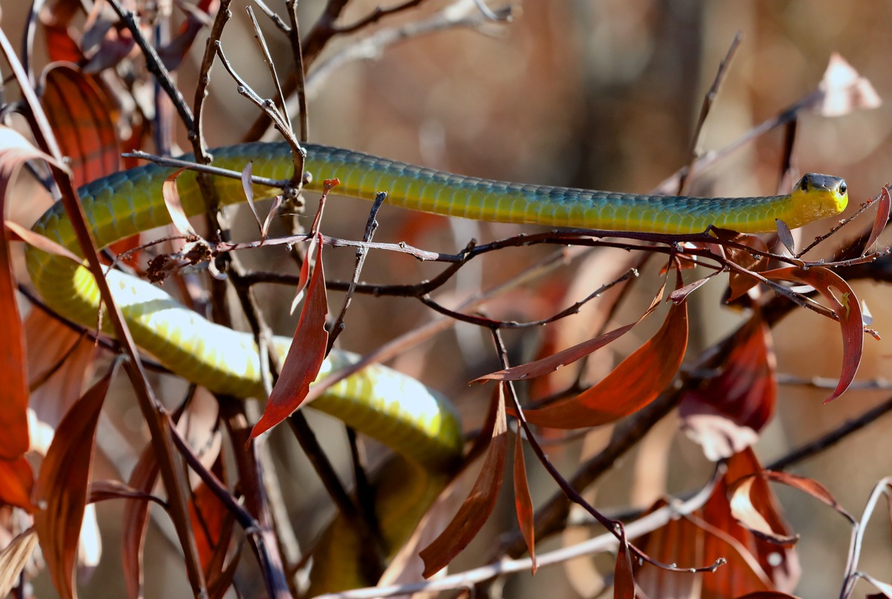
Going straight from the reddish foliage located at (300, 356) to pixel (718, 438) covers 34.9 centimetres.
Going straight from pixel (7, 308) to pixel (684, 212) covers 42.9 centimetres.
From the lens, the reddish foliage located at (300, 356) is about 53.9 centimetres away.
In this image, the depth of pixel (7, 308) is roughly 55.4 centimetres.
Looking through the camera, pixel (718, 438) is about 76.5 centimetres away.
